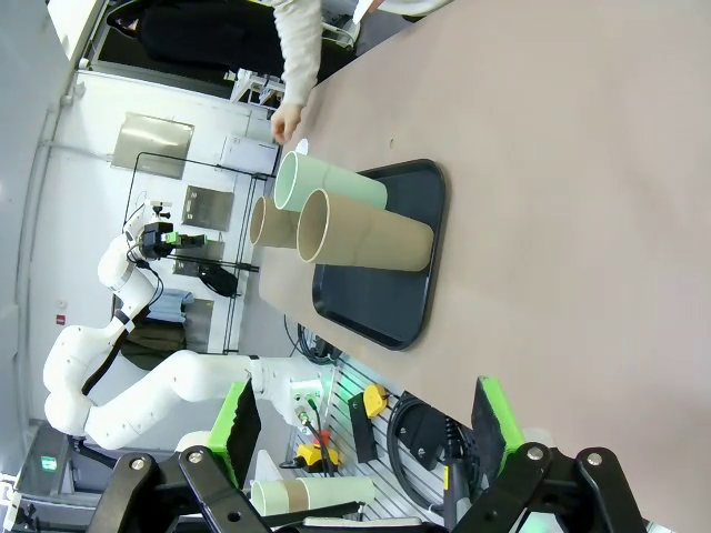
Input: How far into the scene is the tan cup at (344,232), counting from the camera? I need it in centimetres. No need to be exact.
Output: It's roughly 43cm from the lens.
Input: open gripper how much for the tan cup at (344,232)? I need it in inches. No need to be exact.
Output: About 3in, judging by the image.
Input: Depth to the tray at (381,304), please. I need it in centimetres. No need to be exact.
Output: It's about 60cm away.
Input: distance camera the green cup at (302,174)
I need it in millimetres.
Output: Looks like 527mm.
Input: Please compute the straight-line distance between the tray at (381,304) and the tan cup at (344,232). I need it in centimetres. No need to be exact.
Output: 20cm or so.
